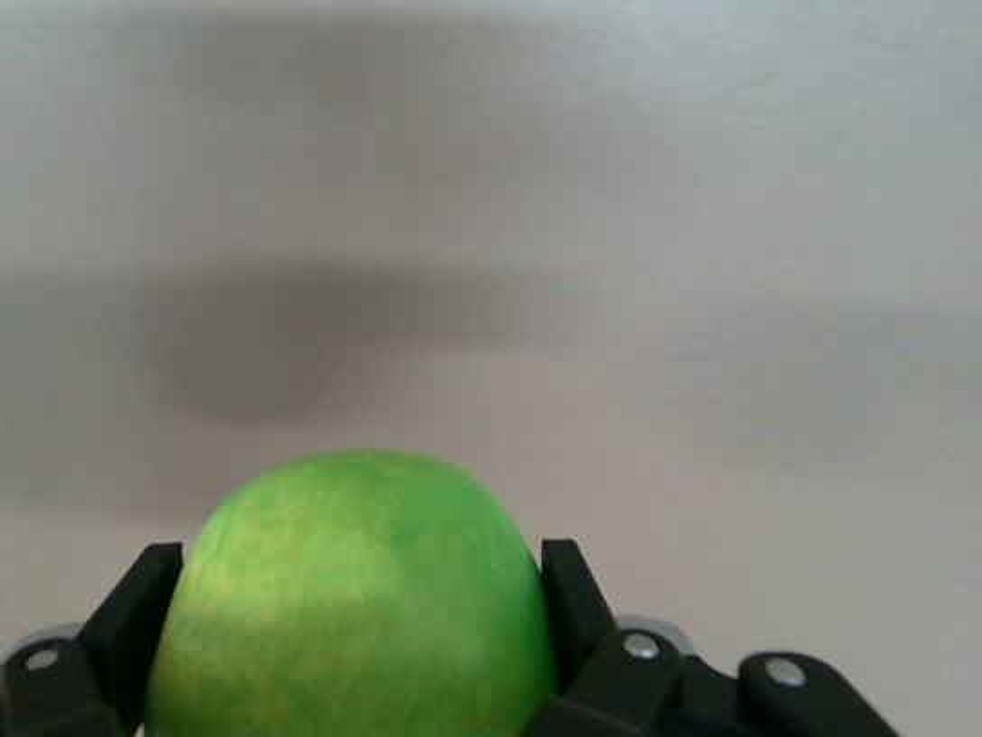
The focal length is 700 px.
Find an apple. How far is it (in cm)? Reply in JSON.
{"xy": [358, 597], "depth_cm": 11.6}
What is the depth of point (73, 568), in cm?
38.9
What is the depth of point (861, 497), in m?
0.31
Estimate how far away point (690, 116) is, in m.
0.26
